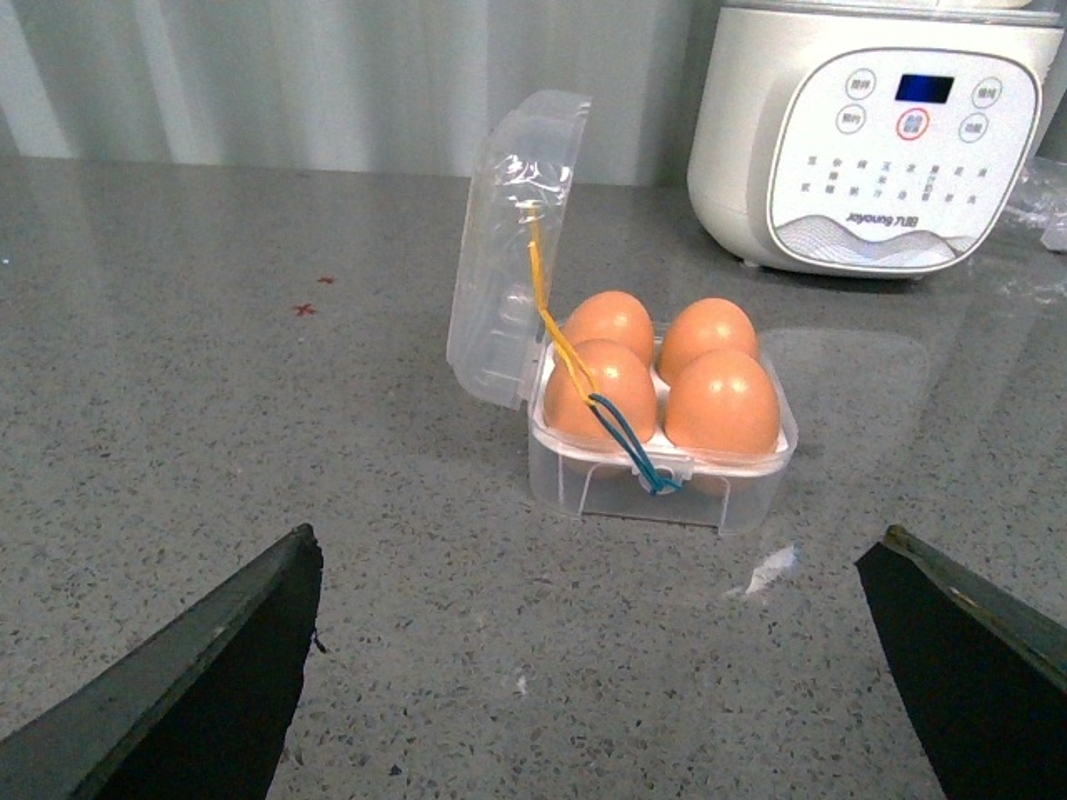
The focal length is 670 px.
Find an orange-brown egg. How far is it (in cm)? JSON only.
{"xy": [712, 324], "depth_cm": 26.9}
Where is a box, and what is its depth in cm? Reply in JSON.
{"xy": [502, 362], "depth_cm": 23.8}
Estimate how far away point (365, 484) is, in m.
0.262
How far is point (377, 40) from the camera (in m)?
0.620
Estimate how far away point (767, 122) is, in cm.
41.3
